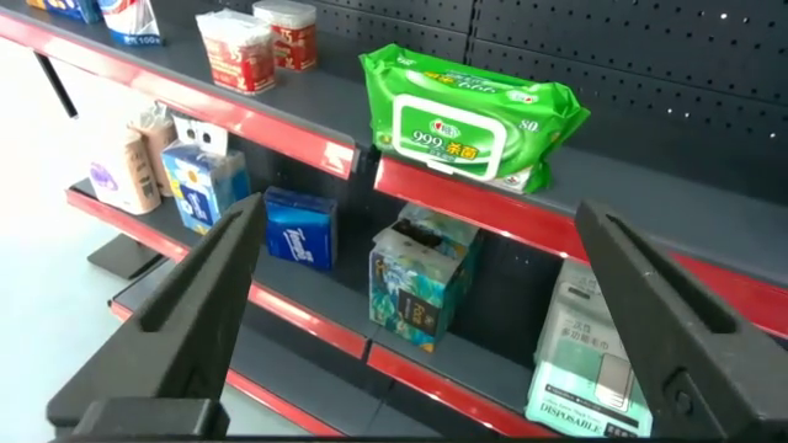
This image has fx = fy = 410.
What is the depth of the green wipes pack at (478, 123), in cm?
40.0
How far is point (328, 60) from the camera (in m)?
0.648
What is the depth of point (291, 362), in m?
1.096
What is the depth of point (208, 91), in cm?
55.6
